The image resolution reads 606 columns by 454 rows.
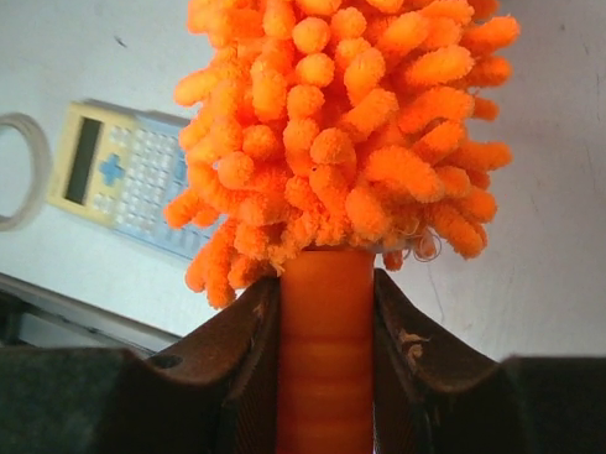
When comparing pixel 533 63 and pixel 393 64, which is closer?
pixel 393 64

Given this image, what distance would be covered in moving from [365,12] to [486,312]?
171 mm

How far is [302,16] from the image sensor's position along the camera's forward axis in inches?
4.56

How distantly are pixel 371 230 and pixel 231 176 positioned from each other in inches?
1.28

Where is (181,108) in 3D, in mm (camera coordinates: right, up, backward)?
(-81, 79, -329)

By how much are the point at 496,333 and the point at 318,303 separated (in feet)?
0.513

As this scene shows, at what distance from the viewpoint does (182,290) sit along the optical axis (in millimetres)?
324

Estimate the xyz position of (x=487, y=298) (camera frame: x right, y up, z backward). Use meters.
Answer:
(0.091, -0.035, -0.237)

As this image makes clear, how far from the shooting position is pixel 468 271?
0.241m

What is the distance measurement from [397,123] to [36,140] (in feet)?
1.179

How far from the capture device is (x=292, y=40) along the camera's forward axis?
0.375ft

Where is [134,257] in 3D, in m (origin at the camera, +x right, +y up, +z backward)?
(-0.115, -0.021, -0.344)

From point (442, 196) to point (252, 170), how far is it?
0.136ft

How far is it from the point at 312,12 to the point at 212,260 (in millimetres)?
64

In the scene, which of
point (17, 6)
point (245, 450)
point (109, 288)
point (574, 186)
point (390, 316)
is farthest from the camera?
point (17, 6)

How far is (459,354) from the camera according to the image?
0.265 ft

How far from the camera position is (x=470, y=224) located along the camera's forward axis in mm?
122

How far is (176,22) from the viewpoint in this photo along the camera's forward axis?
0.335 metres

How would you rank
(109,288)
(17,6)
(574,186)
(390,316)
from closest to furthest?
(390,316), (574,186), (109,288), (17,6)

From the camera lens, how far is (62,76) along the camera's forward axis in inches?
15.16

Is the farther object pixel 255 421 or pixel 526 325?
pixel 526 325

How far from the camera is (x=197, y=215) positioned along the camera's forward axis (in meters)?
0.129

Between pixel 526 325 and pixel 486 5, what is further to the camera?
pixel 526 325
